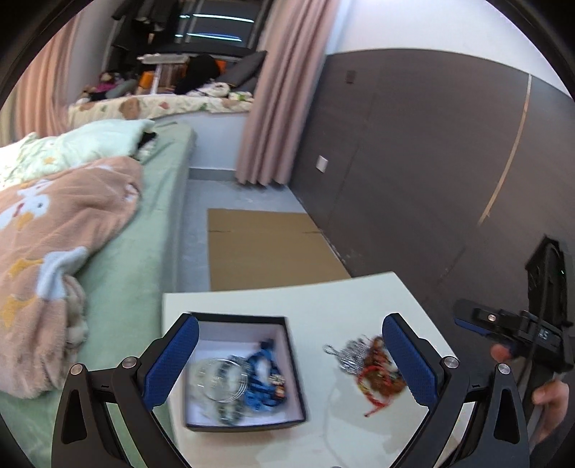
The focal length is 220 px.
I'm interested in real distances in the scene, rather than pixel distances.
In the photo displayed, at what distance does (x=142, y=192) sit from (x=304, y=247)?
905 millimetres

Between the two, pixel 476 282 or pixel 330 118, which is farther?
pixel 330 118

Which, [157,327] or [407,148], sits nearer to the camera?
[157,327]

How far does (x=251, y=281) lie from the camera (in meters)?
0.939

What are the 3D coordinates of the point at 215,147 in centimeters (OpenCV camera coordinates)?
(-55.6, -77.4, 148.1)

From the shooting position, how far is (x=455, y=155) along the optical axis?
55.8 cm

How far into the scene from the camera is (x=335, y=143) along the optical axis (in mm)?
1215

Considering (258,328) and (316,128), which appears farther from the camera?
(316,128)

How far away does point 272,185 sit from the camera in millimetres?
1801

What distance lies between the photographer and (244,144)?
141.0 centimetres

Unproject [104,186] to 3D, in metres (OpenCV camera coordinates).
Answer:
(-0.385, -0.133, 0.327)

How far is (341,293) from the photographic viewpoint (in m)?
0.368

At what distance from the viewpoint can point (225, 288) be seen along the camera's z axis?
34.51 inches

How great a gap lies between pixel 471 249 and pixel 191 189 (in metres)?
1.630

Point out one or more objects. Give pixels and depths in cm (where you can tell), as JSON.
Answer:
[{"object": "peach blanket", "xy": [54, 234]}, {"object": "silver hoop", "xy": [224, 381]}, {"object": "cream table", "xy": [323, 302], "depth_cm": 34.4}, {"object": "blue bracelet", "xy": [263, 375]}, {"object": "dark panelled wall", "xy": [431, 162], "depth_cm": 65.8}]

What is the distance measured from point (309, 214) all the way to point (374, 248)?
65.7 centimetres

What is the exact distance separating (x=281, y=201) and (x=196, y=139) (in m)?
0.807

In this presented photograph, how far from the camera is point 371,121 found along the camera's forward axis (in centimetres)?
92.4
